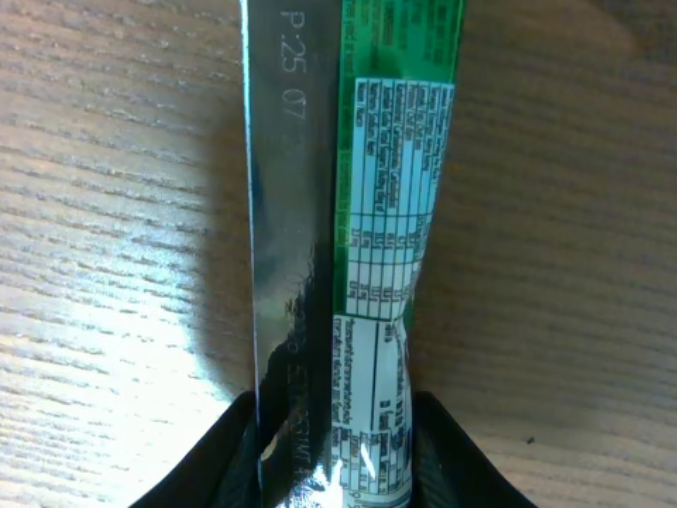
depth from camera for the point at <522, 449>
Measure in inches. 4 in
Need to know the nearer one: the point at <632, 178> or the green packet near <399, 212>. The green packet near <399, 212>
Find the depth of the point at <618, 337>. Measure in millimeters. 95 mm
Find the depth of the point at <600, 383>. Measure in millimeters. 98 mm
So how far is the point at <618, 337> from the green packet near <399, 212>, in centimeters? 6 cm
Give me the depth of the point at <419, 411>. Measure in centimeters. 8 cm
